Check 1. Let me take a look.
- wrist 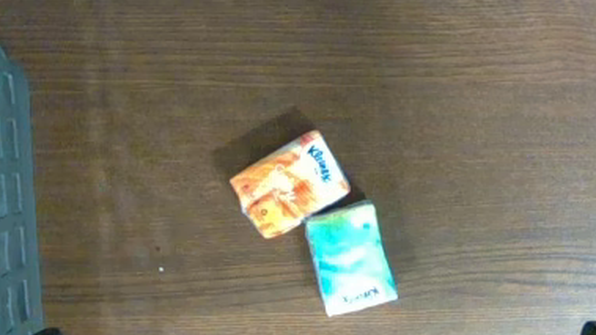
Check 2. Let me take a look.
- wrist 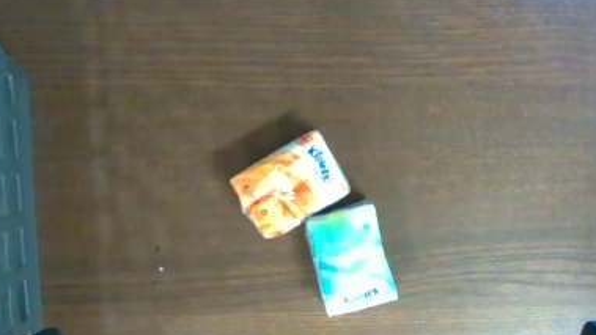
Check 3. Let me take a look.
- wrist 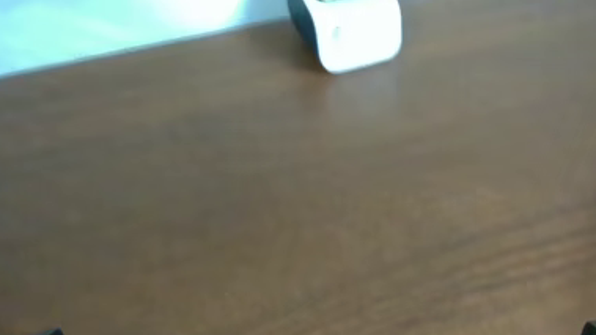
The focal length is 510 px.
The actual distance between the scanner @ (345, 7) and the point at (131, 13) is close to twenty-four centimetres.
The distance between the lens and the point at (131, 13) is fifty-six centimetres.
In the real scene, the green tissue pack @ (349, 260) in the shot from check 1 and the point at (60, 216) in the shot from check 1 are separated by twenty-three centimetres, point to point.
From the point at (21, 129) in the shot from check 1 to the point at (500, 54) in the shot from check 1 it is thirty-seven centimetres.
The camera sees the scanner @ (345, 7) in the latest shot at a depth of forty-eight centimetres.
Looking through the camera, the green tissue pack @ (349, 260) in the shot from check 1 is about thirty-seven centimetres away.
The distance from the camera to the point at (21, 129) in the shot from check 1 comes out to thirty-eight centimetres.
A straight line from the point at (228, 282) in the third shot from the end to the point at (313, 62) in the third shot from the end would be eighteen centimetres long.
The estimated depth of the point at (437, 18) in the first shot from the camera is forty centimetres.
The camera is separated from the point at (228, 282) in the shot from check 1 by forty centimetres.
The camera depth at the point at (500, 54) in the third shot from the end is forty centimetres.
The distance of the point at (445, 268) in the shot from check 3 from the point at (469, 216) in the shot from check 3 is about five centimetres.
